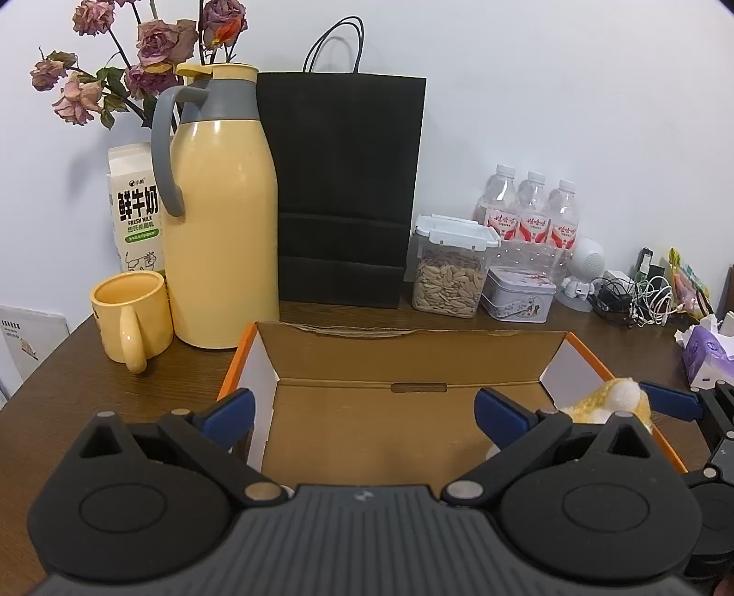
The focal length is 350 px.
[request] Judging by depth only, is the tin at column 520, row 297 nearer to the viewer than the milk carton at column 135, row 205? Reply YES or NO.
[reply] NO
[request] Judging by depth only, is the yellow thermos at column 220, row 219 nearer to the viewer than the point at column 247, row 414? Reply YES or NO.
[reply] NO
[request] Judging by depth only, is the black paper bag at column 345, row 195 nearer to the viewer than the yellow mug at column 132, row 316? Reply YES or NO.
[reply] NO
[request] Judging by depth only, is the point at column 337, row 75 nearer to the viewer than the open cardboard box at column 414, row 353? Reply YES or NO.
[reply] NO
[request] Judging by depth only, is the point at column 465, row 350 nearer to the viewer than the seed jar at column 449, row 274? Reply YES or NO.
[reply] YES
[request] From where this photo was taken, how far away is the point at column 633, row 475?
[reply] 0.051 m
